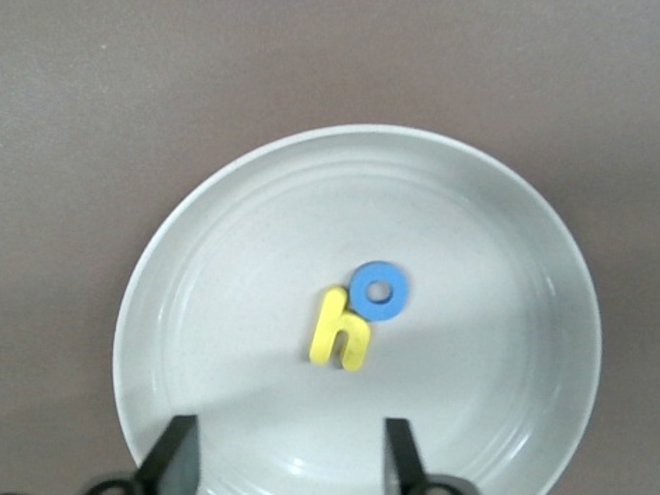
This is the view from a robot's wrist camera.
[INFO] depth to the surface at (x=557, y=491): 10.3 in.
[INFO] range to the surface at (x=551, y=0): 8.7 in.
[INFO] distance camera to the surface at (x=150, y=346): 8.6 in.
